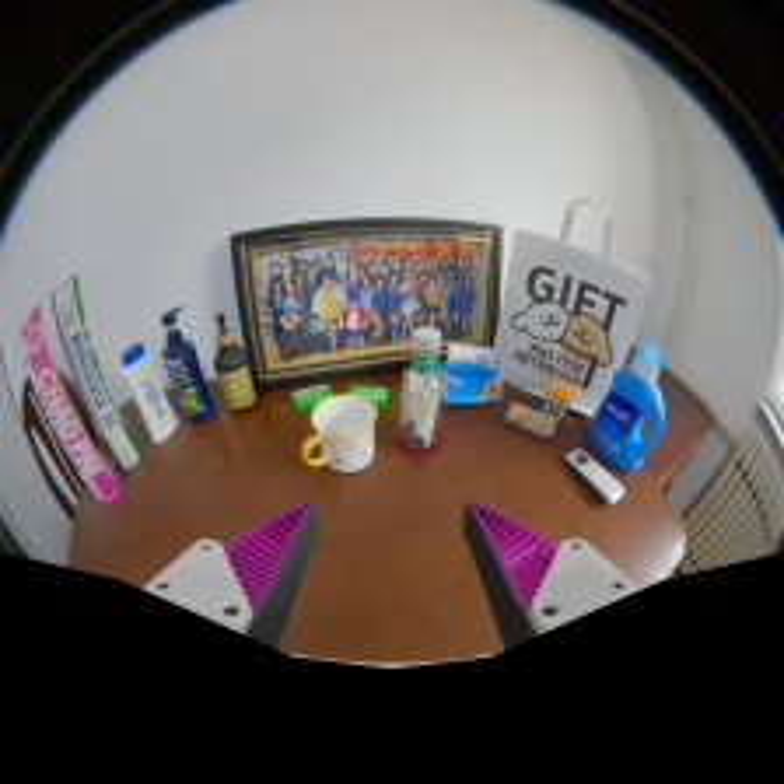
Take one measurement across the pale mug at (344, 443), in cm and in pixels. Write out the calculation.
Physical span ≈ 11.6 cm
Edge pixels: (344, 397), (344, 470)
Apparent span = 470 − 397 = 73 px
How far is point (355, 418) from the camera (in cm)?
48.4
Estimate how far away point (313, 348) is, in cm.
63.9
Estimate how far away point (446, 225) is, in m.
0.59
